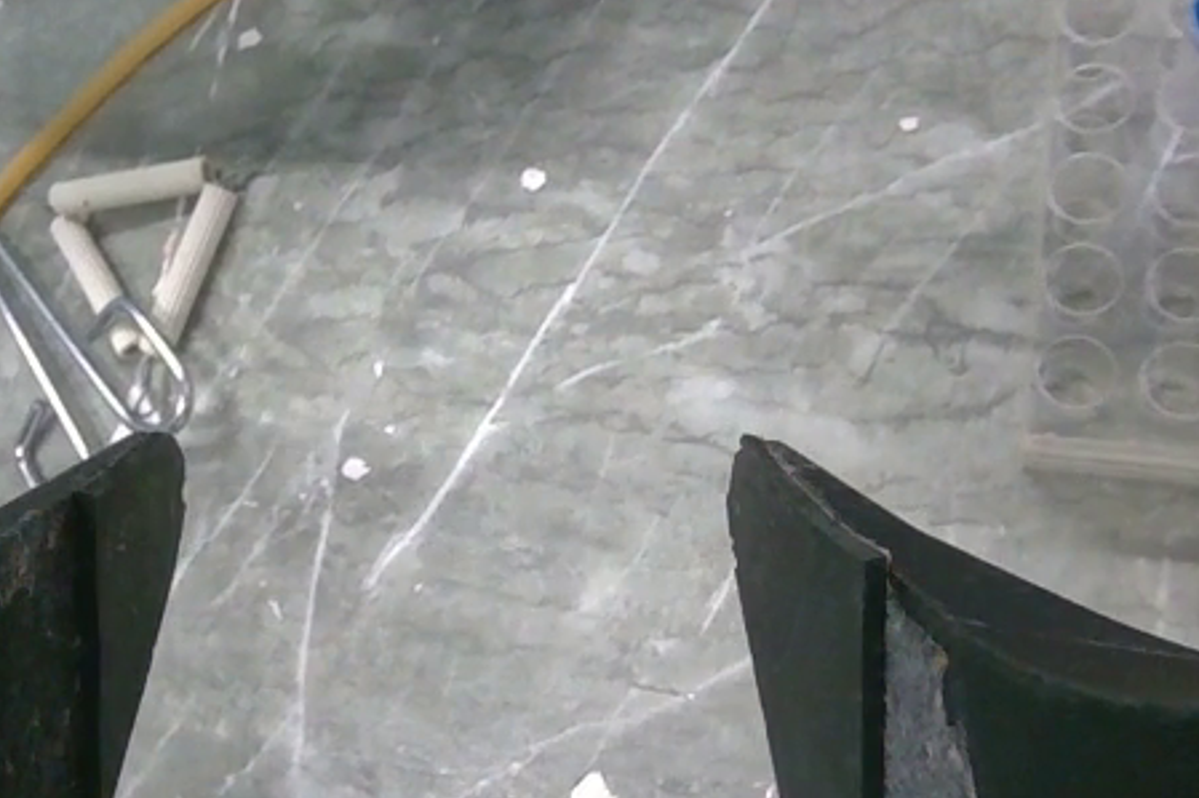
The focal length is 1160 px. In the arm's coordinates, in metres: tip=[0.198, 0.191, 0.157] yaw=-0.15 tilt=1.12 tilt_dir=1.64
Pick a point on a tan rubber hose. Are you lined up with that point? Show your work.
Tan rubber hose: at (68, 121)
Spot straight below the gripper: (723, 519)
Offset right in the image: about -0.215 m
Offset up in the image: about 0.134 m
Image right, in the arm's axes = (cos(yaw), sin(yaw)) = (cos(-0.15), sin(-0.15)) = (0.989, -0.149)
Image up, in the arm's axes = (-sin(yaw), cos(yaw)) = (0.149, 0.989)
Move = offset right * image right + offset up * image up = -0.215 * (0.989, -0.149) + 0.134 * (0.149, 0.989) = (-0.193, 0.165) m
New position = tip + move = (0.198, 0.191) + (-0.193, 0.165) = (0.005, 0.356) m
Length of the move = sqrt((-0.193)^2 + 0.165^2) = 0.254 m
Lined up (within 0.02 m)? 0.254 >= 0.02, so no
